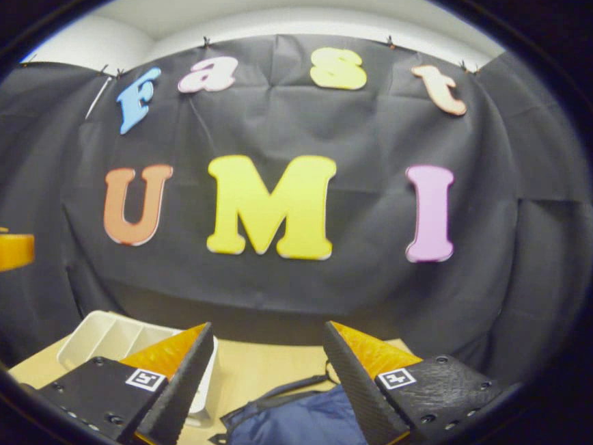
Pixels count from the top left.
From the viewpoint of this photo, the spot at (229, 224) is 614 millimeters away.
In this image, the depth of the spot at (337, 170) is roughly 598 millimeters.
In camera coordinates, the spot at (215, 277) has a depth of 607 millimeters.
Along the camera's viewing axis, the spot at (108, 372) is 43 millimeters out.
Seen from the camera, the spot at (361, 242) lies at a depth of 584 millimeters.
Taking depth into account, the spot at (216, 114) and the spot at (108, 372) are 769 millimeters apart.
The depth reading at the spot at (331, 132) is 611 millimeters.
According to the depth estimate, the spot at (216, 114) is 625 millimeters from the camera.
